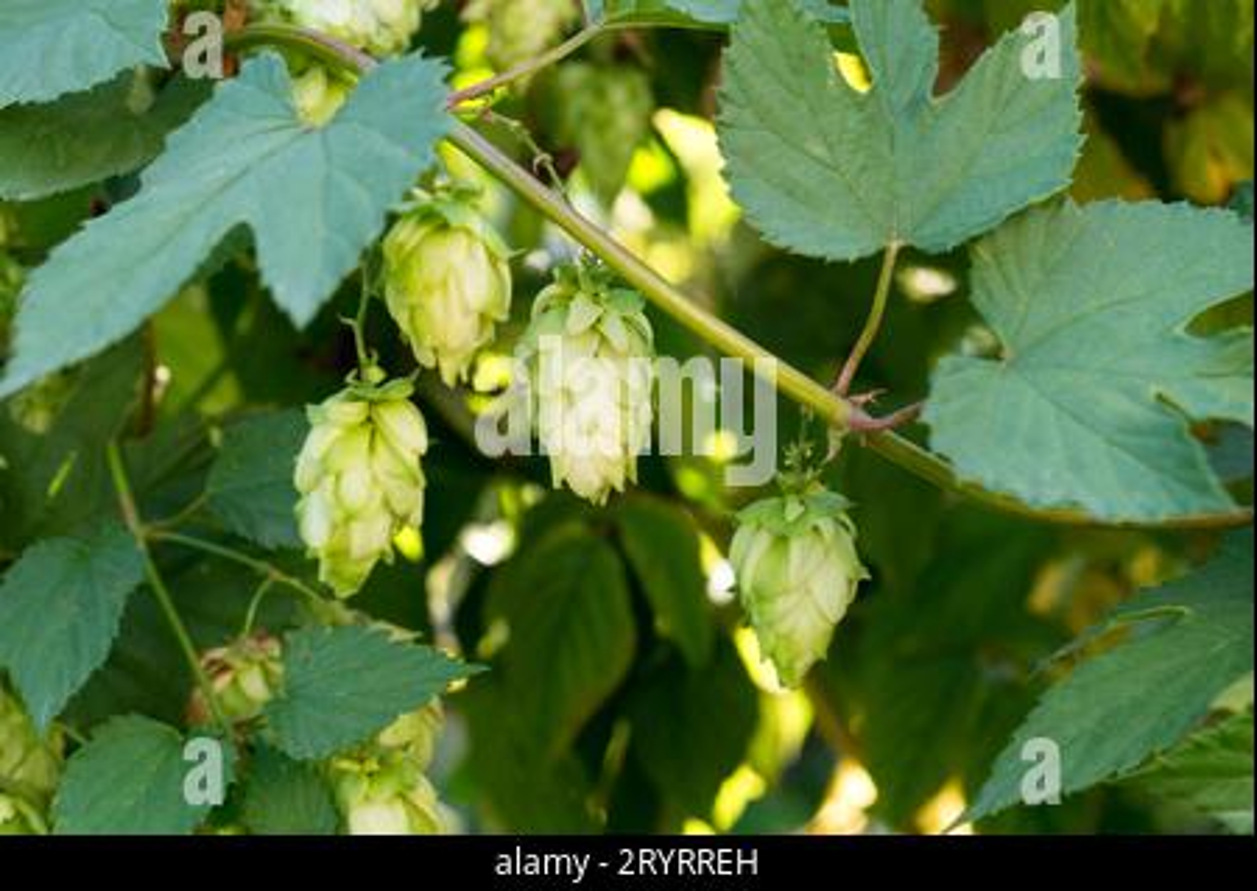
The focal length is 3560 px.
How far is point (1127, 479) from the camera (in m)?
0.551
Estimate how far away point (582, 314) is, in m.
0.587
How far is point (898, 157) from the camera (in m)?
0.608
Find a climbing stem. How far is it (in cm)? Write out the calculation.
Position in the image: (160, 585)
Edge pixels: (110, 442), (224, 733)
Size in pixels = √((224 − 110)² + (733 − 442)²) = 313 px
True size ≈ 6.2 cm
Distance = focal length × true size / size in pixels = 3560 × 6.2 / 313 = 70.5 cm
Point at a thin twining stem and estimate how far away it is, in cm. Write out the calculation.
Position in the image: (708, 319)
Edge pixels: (247, 34), (1244, 520)
Size in pixels = √((1244 − 247)² + (520 − 34)²) = 1109 px
True size ≈ 18.4 cm
Distance = focal length × true size / size in pixels = 3560 × 18.4 / 1109 = 59.1 cm
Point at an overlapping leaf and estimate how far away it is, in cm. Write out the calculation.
Position in the image: (353, 688)
Edge pixels: (266, 713), (473, 668)
Size in pixels = √((473 − 266)² + (713 − 668)²) = 212 px
True size ≈ 3.7 cm
Distance = focal length × true size / size in pixels = 3560 × 3.7 / 212 = 62.1 cm
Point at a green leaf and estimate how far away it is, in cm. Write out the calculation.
Position in the image: (562, 632)
Edge pixels: (554, 755), (571, 529)
Size in pixels = √((571 − 554)² + (755 − 529)²) = 227 px
True size ≈ 5.5 cm
Distance = focal length × true size / size in pixels = 3560 × 5.5 / 227 = 86.3 cm
